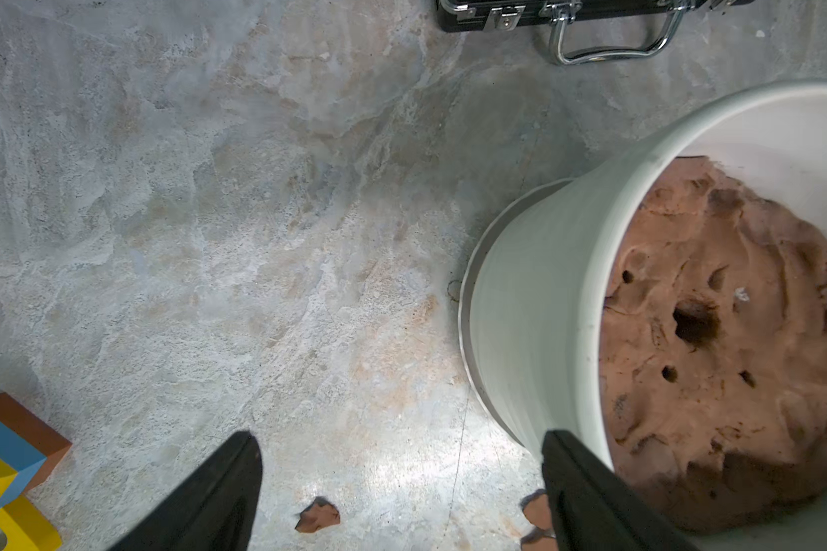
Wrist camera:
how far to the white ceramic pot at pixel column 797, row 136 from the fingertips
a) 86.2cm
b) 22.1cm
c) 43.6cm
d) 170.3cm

b

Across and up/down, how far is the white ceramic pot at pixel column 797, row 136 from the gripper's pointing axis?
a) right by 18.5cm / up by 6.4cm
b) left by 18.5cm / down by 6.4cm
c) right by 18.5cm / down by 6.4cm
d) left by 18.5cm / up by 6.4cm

a

